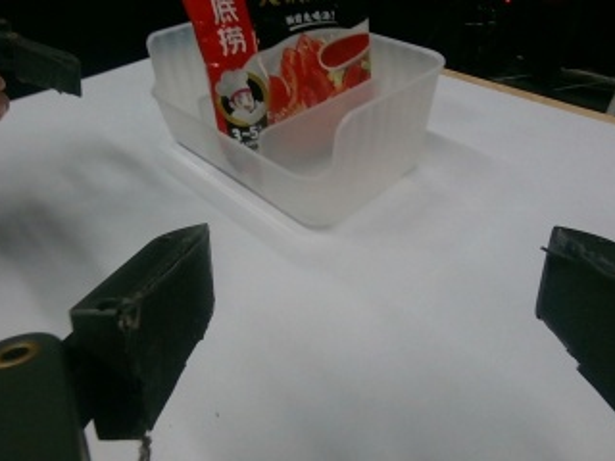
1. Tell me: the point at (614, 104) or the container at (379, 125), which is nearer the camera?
It looks like the container at (379, 125) is nearer.
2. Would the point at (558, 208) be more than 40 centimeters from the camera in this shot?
Nope
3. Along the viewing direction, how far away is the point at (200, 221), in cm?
I'd estimate 32.3 centimeters.
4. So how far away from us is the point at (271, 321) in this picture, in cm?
25.1 centimeters from the camera.
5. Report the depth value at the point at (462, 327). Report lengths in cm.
23.7 centimeters.
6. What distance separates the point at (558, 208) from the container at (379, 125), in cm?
15.7 centimeters
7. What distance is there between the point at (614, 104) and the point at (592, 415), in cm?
Estimated: 164.5 centimeters.
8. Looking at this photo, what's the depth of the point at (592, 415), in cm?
19.4 centimeters from the camera.
